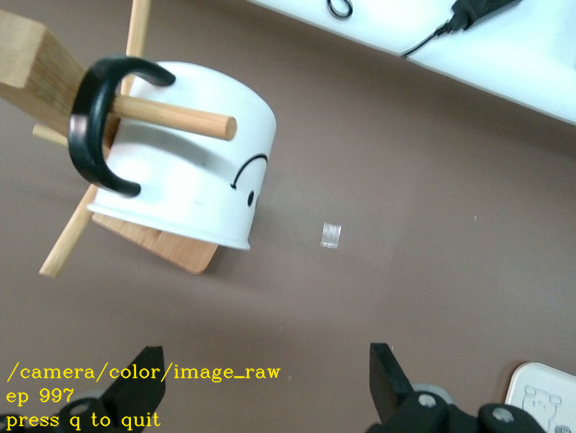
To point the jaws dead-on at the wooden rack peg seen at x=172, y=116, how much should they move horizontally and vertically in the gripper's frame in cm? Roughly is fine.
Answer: Left: 4 cm; up: 11 cm.
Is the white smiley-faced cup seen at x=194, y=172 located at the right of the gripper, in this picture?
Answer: No.
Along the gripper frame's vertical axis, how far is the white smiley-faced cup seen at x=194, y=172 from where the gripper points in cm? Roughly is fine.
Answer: Up: 8 cm.
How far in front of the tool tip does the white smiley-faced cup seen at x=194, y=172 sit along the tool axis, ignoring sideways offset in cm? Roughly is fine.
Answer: Approximately 2 cm.
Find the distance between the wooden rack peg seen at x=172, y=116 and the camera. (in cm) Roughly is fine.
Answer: Approximately 14 cm.
